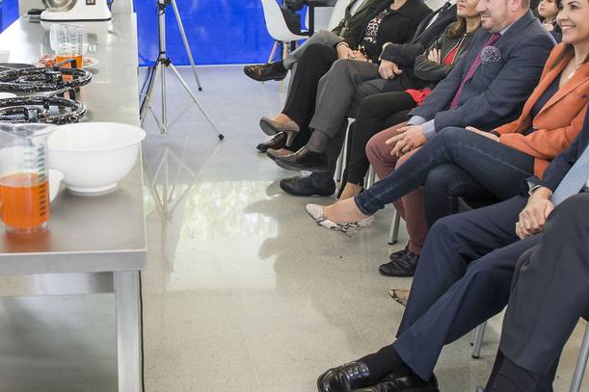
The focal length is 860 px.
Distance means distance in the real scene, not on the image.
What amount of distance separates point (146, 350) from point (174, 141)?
264cm

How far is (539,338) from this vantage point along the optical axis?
202 centimetres

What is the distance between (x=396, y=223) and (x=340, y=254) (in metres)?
0.28

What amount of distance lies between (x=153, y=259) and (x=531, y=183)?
1.49 meters

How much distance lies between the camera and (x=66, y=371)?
93.6 inches

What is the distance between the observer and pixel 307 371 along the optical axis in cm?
263

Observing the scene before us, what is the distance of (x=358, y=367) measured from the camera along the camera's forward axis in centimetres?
248

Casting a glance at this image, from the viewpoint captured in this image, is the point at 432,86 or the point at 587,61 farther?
the point at 432,86

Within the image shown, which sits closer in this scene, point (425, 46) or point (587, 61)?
point (587, 61)

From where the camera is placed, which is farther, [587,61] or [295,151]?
[295,151]

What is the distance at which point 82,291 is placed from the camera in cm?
138

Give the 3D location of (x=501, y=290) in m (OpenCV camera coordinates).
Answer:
(0.53, 0.24, 2.32)

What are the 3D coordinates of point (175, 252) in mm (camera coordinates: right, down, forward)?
(-484, 231, 3486)

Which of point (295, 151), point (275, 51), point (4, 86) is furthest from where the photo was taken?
point (275, 51)

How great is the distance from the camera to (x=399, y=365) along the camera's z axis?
246 cm

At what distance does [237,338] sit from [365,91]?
5.86 ft

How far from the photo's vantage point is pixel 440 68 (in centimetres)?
381

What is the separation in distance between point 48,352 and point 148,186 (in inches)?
74.2

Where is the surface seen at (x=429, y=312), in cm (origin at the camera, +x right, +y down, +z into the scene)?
(35, 30, 235)

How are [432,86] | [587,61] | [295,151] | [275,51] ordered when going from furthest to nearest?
[275,51] → [295,151] → [432,86] → [587,61]

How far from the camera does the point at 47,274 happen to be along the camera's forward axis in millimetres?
1347

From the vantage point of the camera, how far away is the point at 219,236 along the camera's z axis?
3.67 m

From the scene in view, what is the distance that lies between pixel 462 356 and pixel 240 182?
1914 millimetres
